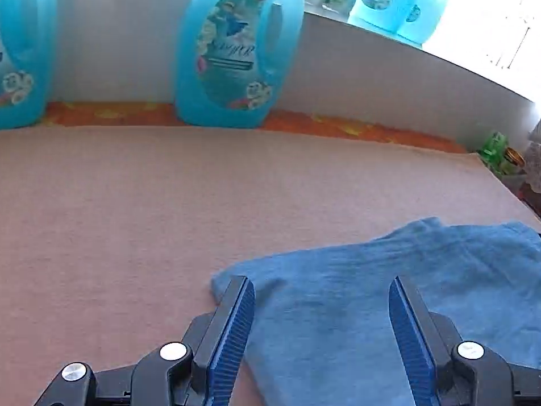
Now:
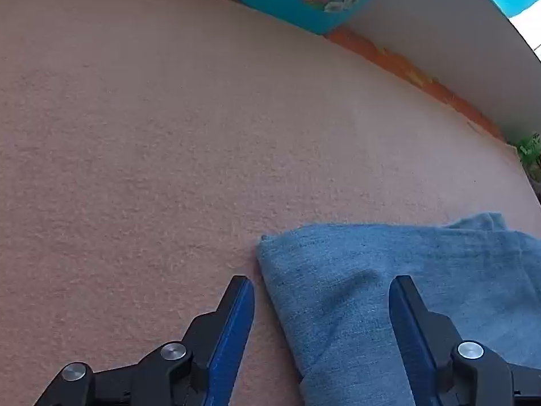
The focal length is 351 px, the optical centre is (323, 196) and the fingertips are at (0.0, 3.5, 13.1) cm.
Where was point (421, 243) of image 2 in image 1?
[336, 256]
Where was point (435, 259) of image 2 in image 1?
[355, 265]
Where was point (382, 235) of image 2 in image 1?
[299, 257]
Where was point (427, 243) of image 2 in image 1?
[345, 255]
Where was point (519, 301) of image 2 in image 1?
[471, 282]
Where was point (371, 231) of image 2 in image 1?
[290, 256]
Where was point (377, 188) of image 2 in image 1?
[308, 229]
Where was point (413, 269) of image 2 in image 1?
[328, 276]
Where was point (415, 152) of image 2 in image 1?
[347, 192]
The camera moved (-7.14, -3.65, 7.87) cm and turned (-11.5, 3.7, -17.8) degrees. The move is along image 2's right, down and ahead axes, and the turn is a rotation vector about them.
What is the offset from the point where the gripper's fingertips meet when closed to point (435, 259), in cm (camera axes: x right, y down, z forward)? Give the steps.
Match in image 1: (355, 265)
Lens distortion: small
Without the rotation = (355, 265) rotated by (11.5, -3.7, 17.8) degrees = (321, 198)
Parallax in x = 321 - 435 = -114 px
Pixels from centre = 321 - 323 = -2 px
Depth = (focal length * move right - pixels from centre * move ahead) / parallax = (351 * (-7.14) - (-2) * 7.87) / (-114) = (-2506.14 - (-15.74)) / (-114) = -2490.4 / (-114) = 21.8 cm
Right of the camera ~ 7.3 cm
Down from the camera ~ 4.1 cm
From the fingertips = (right, down, depth) - fingertips = (7.3, 4.1, 21.8) - (0.0, 3.5, 13.1) = (7.3, 0.6, 8.7) cm
Between the fingers? no
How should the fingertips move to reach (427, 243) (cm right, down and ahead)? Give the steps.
Match in image 1: (345, 255)
Lens distortion: small
Without the rotation = (345, 255) rotated by (11.5, -3.7, 17.8) degrees = (314, 185)
Parallax in x = 314 - 427 = -113 px
Pixels from centre = 314 - 323 = -9 px
Depth = (focal length * move right - pixels from centre * move ahead) / parallax = (351 * (-7.14) - (-9) * 7.87) / (-113) = (-2506.14 - (-70.83)) / (-113) = -2435.31 / (-113) = 21.6 cm
Right of the camera ~ 6.7 cm
Down from the camera ~ 3.0 cm
From the fingertips = (right, down, depth) - fingertips = (6.7, 3.0, 21.6) - (0.0, 3.5, 13.1) = (6.7, -0.5, 8.5) cm
Between the fingers? no
